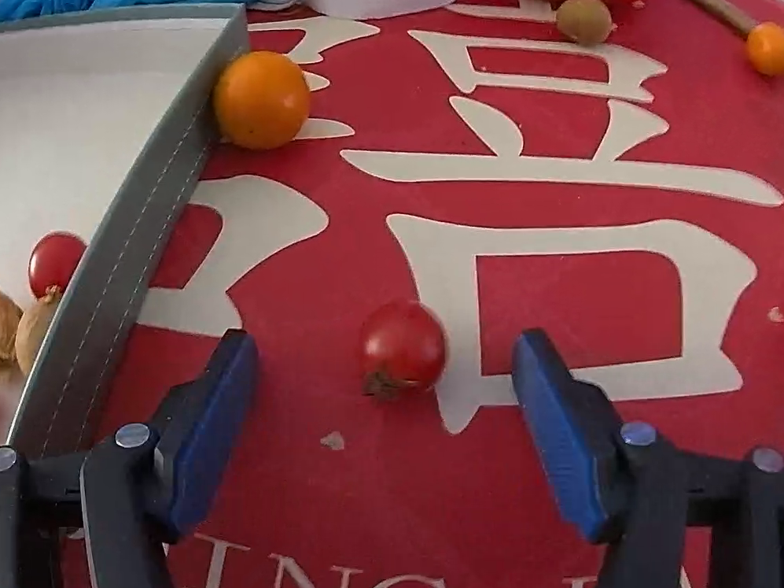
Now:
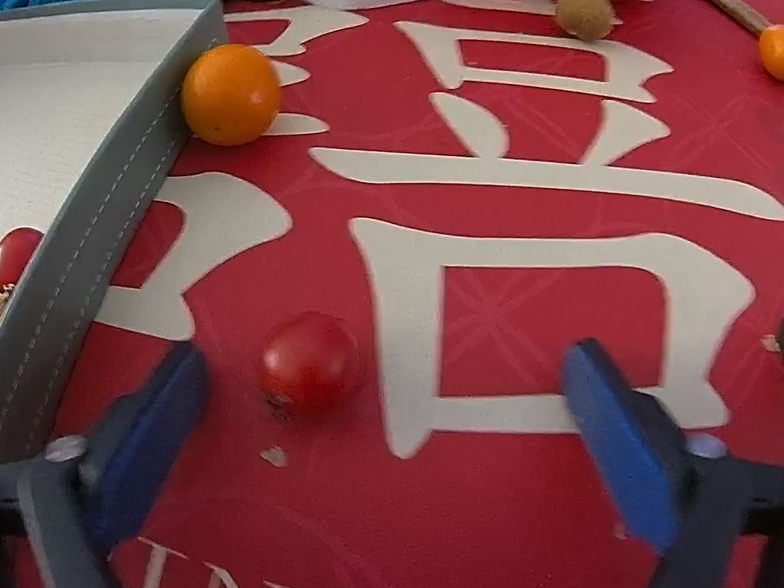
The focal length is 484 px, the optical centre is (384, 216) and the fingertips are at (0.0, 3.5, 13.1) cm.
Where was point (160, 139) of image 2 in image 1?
[194, 144]
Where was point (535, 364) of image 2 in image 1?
[568, 341]
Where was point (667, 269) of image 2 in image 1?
[677, 252]
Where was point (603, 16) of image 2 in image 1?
[602, 22]
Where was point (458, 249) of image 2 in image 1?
[487, 240]
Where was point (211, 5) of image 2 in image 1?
[236, 15]
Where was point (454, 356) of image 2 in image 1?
[494, 337]
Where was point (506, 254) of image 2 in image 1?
[532, 243]
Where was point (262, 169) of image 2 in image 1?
[294, 171]
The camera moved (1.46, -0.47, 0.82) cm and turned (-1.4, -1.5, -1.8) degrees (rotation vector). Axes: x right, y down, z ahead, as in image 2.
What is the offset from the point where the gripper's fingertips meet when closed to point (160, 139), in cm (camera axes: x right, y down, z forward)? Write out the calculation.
In image 1: (194, 144)
Lens distortion: too large to triangulate
Depth by eye ~ 14.6 cm
Right of the camera ~ -7.4 cm
Down from the camera ~ -2.5 cm
Offset = (right, down, depth) - fingertips = (-7.4, -2.5, 14.6) - (0.0, 3.5, 13.1) = (-7.4, -6.0, 1.5) cm
If I closed now, would that point be between the fingertips? no
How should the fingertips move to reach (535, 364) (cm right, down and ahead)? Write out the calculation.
In image 1: (568, 341)
Lens distortion: too large to triangulate
Depth by eye ~ 11.7 cm
Right of the camera ~ 3.9 cm
Down from the camera ~ 3.8 cm
Offset = (right, down, depth) - fingertips = (3.9, 3.8, 11.7) - (0.0, 3.5, 13.1) = (3.9, 0.3, -1.4) cm
If I closed now, would that point be between the fingertips? maybe
